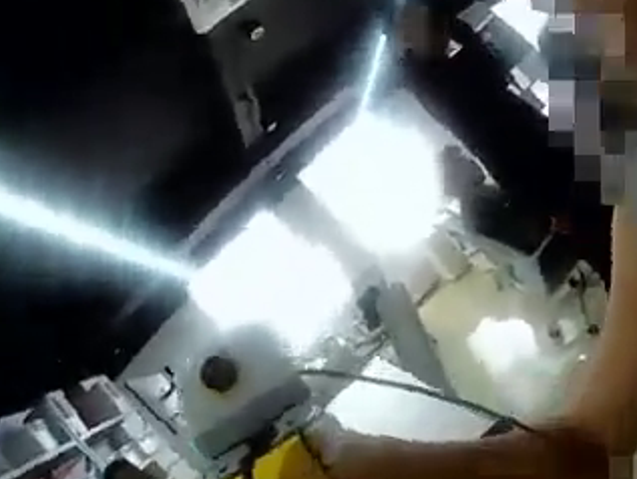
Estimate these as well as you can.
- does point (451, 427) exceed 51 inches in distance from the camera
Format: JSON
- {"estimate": false}
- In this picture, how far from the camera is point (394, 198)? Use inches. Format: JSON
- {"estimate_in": 207.9}
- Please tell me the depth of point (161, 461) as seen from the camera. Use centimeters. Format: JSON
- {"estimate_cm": 390.3}
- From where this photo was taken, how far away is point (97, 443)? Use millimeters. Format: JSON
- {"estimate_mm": 3351}
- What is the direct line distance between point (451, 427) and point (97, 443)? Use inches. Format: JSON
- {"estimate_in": 151.2}
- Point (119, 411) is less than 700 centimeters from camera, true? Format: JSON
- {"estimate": true}
